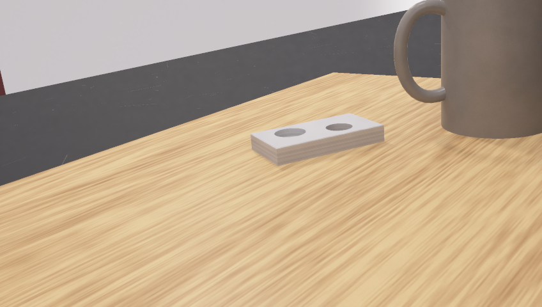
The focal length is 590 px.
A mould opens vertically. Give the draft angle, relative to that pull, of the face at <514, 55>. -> 0°
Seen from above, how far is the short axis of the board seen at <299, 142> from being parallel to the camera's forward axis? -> 24°
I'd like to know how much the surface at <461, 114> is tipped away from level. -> 90°
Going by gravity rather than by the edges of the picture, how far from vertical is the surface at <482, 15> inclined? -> 0°
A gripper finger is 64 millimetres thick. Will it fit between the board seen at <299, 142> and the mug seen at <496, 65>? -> No
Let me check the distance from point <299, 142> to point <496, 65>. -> 144 millimetres
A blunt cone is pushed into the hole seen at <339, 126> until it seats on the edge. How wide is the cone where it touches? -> 20 millimetres
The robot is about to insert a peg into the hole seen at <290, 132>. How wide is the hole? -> 23 millimetres
